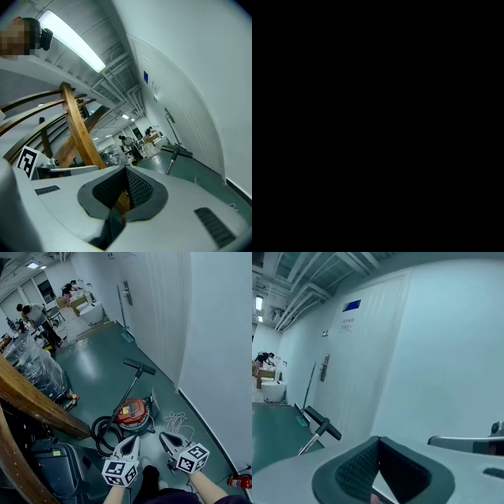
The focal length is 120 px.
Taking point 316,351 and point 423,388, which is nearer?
point 423,388

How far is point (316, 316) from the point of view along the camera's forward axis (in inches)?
82.90

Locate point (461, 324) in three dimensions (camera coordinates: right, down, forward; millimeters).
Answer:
(549, -358, 637)

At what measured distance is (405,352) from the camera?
2.797ft

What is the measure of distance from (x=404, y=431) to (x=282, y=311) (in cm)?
539.7

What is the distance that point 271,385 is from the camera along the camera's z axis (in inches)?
97.60

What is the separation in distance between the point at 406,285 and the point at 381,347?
25.80 inches

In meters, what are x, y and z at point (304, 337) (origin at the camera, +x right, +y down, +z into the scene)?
(-1.645, -0.910, 2.317)

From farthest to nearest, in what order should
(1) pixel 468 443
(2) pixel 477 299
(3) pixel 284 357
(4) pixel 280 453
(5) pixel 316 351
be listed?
1. (3) pixel 284 357
2. (5) pixel 316 351
3. (4) pixel 280 453
4. (2) pixel 477 299
5. (1) pixel 468 443

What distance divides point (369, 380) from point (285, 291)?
3.29 m

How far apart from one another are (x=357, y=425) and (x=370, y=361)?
60.0 cm

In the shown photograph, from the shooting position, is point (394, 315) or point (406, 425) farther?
point (394, 315)

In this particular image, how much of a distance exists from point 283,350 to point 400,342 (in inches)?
182.42

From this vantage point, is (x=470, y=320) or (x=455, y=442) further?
(x=470, y=320)

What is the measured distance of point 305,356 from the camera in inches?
80.86

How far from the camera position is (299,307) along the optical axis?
254.8cm

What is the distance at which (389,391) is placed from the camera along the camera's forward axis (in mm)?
880

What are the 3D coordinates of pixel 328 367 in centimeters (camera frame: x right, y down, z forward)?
(-60.2, -12.6, 138.6)

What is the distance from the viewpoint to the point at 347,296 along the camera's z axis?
1414 millimetres

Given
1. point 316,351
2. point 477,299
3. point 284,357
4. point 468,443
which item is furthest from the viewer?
point 284,357

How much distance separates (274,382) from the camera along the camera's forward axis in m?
2.78

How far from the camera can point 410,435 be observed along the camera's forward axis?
29.09 inches

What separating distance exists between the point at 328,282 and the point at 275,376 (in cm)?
333.9
